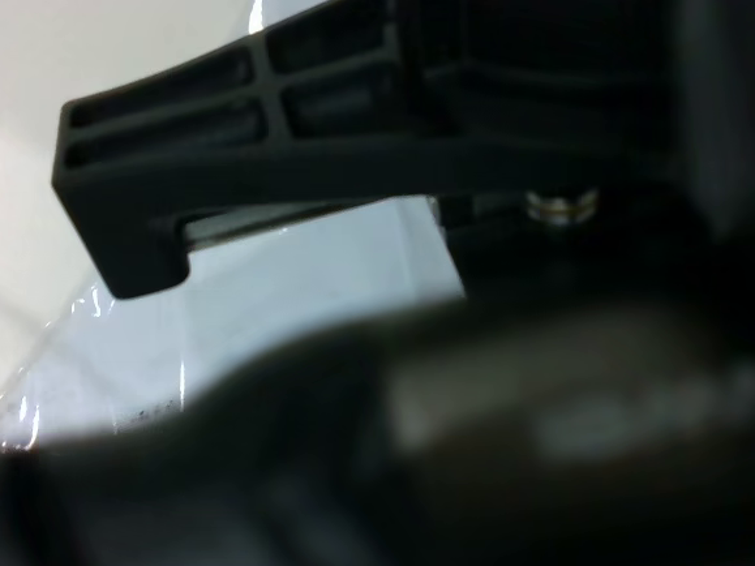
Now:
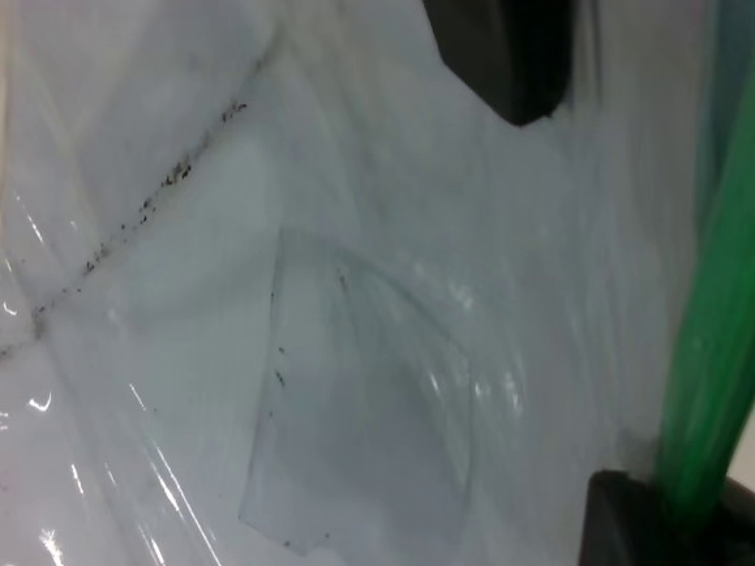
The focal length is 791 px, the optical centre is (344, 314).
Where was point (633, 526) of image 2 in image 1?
on the gripper
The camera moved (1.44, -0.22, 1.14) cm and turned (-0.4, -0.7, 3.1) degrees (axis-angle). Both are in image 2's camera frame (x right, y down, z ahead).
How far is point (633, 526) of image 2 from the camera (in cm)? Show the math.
Match in image 1: it moves with the camera, so can't triangulate
Depth ~ 10.6 cm
